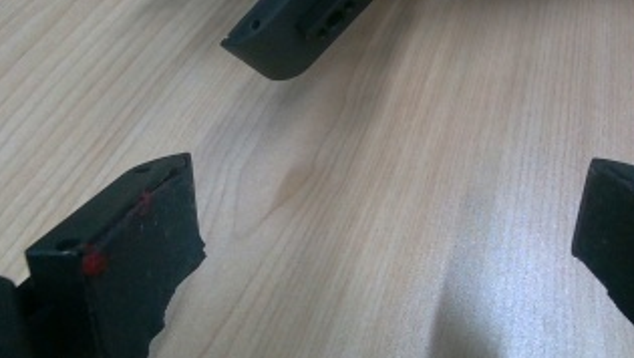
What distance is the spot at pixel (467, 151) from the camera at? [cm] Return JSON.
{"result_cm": 15.5}
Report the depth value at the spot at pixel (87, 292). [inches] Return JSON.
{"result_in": 2.5}
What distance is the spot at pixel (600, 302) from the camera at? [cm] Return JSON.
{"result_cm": 12.6}
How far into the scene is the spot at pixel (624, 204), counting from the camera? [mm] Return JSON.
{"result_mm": 78}
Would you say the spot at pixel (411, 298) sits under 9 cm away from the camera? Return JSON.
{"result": false}
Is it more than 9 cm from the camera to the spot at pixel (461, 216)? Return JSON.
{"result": true}
